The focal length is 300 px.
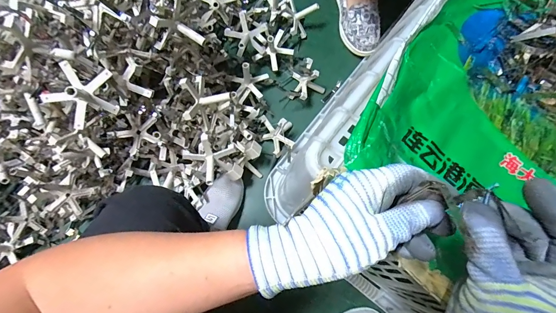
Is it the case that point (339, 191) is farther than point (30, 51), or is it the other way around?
point (30, 51)

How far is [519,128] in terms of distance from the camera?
1.260 feet

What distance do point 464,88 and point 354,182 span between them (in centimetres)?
27.2

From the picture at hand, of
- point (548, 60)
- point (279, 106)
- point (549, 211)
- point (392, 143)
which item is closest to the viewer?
point (549, 211)

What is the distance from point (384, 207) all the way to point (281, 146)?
536mm

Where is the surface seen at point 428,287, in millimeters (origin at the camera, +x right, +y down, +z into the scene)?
(152, 132, 305)

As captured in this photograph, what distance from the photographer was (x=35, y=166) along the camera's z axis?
0.672m

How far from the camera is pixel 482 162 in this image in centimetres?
37.1

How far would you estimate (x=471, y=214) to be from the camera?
212 mm

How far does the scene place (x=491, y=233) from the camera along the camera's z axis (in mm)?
203

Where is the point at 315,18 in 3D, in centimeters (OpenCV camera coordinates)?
(11.0, -39.8, 87.2)

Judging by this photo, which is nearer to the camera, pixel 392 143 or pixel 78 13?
pixel 392 143

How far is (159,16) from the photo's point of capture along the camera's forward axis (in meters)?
0.517

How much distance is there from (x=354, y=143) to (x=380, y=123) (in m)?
0.037

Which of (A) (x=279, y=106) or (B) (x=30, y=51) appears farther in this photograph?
(A) (x=279, y=106)

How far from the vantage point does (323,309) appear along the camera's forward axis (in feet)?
2.266

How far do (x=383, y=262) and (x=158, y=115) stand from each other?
19.63 inches

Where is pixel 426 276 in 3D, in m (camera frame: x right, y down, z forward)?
(0.153, 0.123, 0.311)

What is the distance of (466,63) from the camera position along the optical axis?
1.303 feet

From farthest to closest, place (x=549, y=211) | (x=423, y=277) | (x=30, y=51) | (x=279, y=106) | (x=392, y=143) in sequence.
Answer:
(x=279, y=106), (x=30, y=51), (x=392, y=143), (x=423, y=277), (x=549, y=211)

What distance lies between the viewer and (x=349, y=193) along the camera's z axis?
8.75 inches

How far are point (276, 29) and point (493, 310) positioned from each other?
2.580 feet
